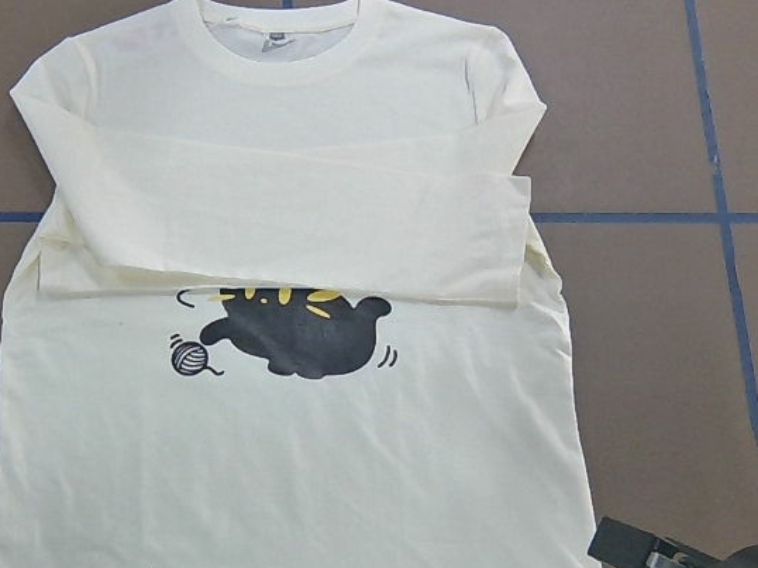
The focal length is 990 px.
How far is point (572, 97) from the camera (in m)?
0.943
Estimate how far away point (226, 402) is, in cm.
83.3
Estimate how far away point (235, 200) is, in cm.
89.6
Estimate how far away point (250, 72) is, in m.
0.949
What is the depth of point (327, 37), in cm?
96.5
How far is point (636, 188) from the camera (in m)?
0.912
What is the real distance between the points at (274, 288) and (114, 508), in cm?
23.2
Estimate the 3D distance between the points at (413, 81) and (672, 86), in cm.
25.1
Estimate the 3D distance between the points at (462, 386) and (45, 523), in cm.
36.2
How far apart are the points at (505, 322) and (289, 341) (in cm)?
18.9
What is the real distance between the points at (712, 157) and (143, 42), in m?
0.555
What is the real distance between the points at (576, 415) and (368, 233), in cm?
24.2
